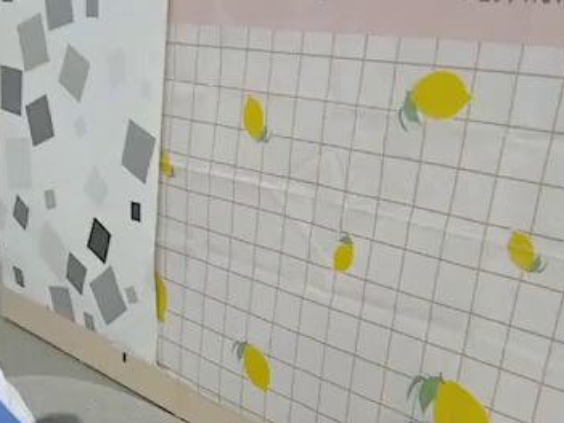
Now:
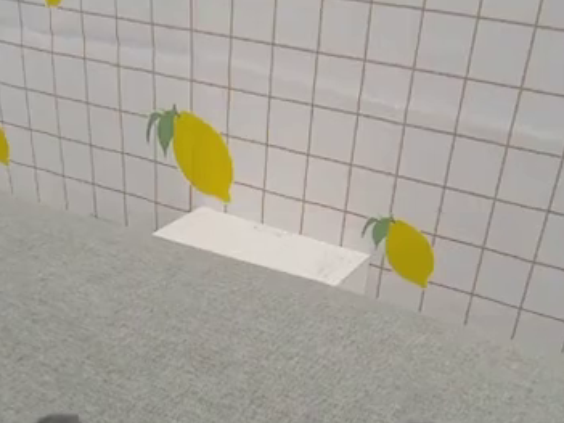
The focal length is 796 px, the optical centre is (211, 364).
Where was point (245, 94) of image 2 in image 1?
[516, 377]
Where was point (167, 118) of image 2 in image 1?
[431, 383]
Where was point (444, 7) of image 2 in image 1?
out of view
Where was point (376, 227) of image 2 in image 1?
out of view
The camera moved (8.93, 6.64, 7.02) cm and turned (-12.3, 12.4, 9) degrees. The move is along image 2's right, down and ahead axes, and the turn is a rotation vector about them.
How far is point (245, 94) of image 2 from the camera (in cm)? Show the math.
Same point in image 1: (516, 377)
Lens distortion: small
With the camera's turn undone = (516, 377) rotated by (12.3, -12.4, -9) degrees = (321, 175)
Shift in y = 175 − 94 = 81 px
Pixels from centre = 175 − 364 = -189 px
Depth = (focal length × move down − pixels from centre × move ahead) ÷ shift = (796 × 6.64 − (-189) × 7.02) ÷ 81 = (5285.44 − (-1326.78)) ÷ 81 = 6612.22 ÷ 81 = 81.6 cm
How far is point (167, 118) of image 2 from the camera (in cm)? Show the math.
Same point in image 1: (431, 383)
Lens distortion: small
With the camera's turn undone = (431, 383) rotated by (12.3, -12.4, -9) degrees = (243, 192)
Shift in x = 243 − 167 = 76 px
Pixels from centre = 243 − 211 = 32 px
Depth = (focal length × move right − pixels from centre × move ahead) ÷ shift = (796 × 8.93 − 32 × 7.02) ÷ 76 = (7108.28 − 224.64) ÷ 76 = 6883.64 ÷ 76 = 90.6 cm
